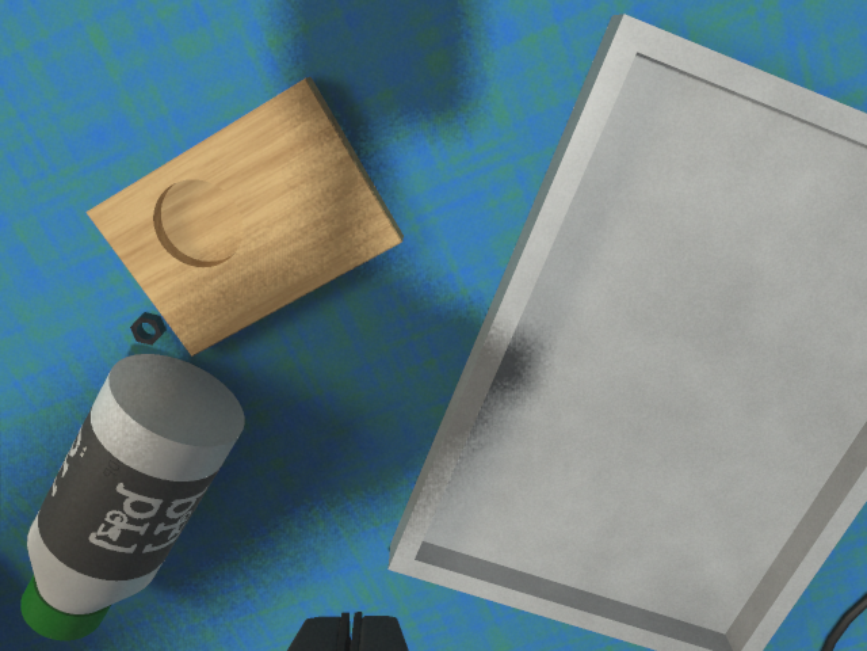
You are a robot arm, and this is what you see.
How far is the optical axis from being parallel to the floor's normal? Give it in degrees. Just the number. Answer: 21
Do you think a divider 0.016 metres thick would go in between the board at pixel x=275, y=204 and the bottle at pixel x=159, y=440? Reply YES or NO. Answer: NO.
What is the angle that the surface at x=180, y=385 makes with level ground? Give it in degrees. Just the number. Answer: 90
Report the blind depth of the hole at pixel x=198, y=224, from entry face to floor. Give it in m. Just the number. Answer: 0.007
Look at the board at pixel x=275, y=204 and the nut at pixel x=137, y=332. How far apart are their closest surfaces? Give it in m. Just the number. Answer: 0.005
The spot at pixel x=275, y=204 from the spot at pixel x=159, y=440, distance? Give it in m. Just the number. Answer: 0.081
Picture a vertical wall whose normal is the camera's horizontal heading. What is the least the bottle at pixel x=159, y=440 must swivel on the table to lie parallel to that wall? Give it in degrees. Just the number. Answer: 58
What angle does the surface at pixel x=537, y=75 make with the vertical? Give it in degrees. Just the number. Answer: 90
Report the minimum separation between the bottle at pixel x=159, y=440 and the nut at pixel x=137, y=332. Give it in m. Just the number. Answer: 0.003
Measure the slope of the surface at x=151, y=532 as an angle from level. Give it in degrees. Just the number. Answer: 38
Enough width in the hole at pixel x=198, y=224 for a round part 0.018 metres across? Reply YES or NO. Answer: YES.
